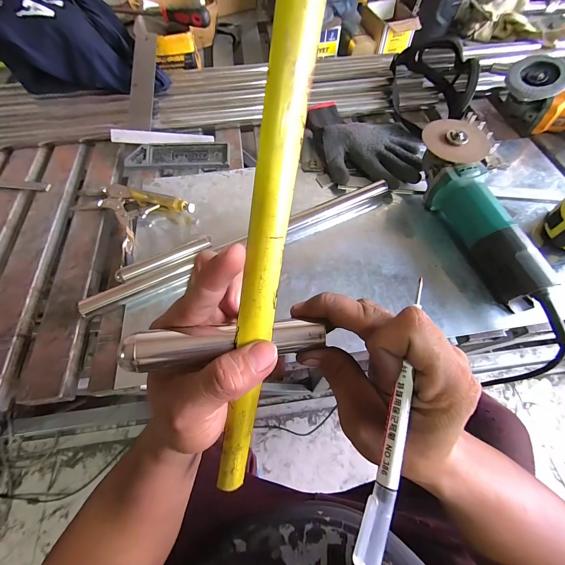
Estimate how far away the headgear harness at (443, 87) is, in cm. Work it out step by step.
Edges: (419, 45), (419, 137)
True size ≈ 17.4 cm
Size in pixels = 137 - 45 = 92 px
Focal length ≈ 280 px
Distance from the camera = focal length * true size / size in pixels = 280 * 17.4 / 92 = 53.0 cm
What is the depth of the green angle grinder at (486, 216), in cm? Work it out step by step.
Edges: (434, 121), (523, 310)
True size ≈ 28.9 cm
Size in pixels = sqrt((523 - 434)^2 + (310 - 121)^2) = 209 px
Distance from the camera = focal length * true size / size in pixels = 280 * 28.9 / 209 = 38.7 cm
